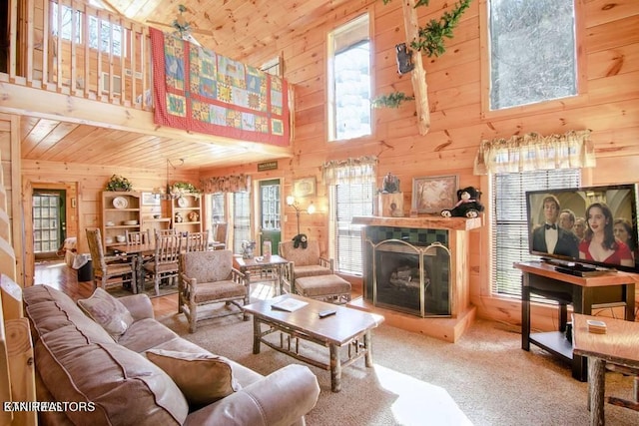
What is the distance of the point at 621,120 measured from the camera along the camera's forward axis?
9.05 ft

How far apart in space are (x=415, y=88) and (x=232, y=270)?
10.7 ft

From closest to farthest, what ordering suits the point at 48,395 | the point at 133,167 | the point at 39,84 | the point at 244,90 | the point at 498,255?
1. the point at 48,395
2. the point at 39,84
3. the point at 498,255
4. the point at 244,90
5. the point at 133,167

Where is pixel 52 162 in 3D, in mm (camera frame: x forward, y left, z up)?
(5859, 5217, 995)

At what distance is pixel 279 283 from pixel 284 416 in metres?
3.39

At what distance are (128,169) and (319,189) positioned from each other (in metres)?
4.71

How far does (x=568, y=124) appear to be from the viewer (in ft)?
9.82

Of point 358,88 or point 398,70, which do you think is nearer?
point 398,70

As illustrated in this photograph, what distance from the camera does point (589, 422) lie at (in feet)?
6.07

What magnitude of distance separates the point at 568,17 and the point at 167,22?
7.06 m

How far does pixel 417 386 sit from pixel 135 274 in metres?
4.42

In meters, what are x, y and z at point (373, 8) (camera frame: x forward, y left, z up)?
(4.39, -0.80, 3.00)

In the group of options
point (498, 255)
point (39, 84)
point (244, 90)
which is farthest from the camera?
point (244, 90)

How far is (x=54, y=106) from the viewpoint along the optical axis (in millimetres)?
2889

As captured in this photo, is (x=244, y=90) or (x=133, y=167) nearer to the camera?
(x=244, y=90)

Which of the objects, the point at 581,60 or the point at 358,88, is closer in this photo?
the point at 581,60

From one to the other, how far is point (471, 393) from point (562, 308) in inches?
58.5

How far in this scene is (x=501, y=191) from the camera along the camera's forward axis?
345 centimetres

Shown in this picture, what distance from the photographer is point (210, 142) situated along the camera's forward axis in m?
4.09

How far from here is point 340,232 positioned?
16.3 feet

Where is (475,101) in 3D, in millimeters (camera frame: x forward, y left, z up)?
(3537, -1842, 1319)

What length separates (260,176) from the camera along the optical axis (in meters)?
6.20

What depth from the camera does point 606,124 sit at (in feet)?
9.25
